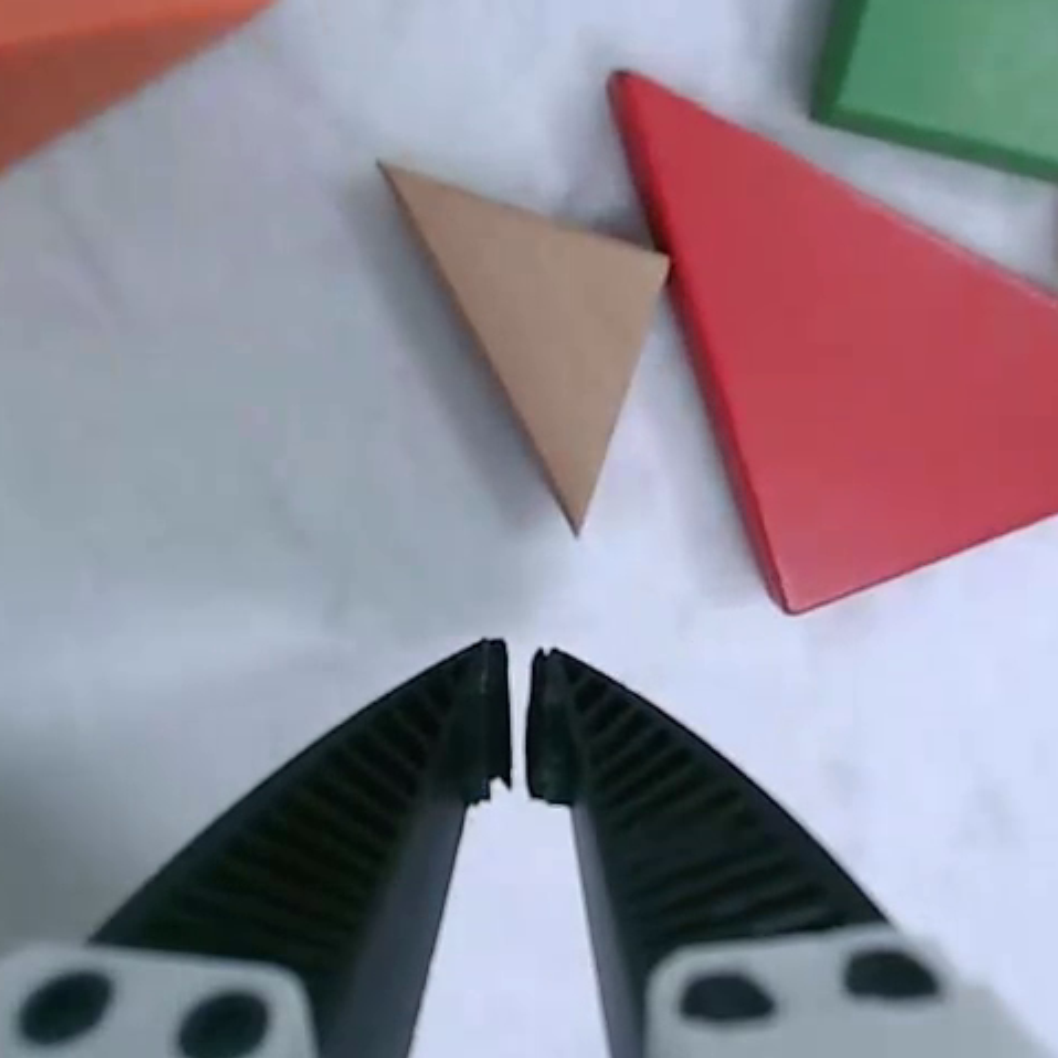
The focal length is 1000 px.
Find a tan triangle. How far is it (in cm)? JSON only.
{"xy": [540, 330], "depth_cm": 11.5}
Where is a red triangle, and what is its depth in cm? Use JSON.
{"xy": [889, 376], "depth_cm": 12.2}
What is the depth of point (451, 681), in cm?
11.8
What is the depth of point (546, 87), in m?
0.117
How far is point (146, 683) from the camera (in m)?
0.132
